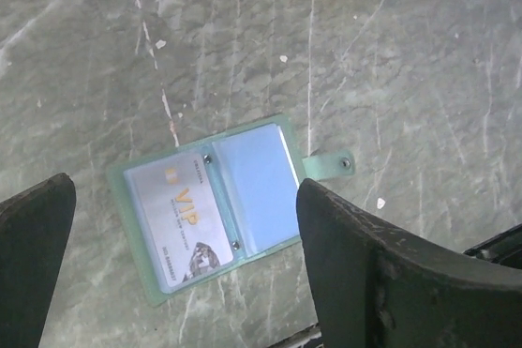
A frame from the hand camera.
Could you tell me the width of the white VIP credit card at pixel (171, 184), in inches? It measures about 2 in.
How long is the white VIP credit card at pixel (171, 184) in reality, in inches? It's 3 in long.
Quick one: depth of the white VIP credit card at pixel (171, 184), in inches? 12 in.
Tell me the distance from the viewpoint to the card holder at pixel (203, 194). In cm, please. The depth is 31 cm.
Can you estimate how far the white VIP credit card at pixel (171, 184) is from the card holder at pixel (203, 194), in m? That's roughly 0.03 m.
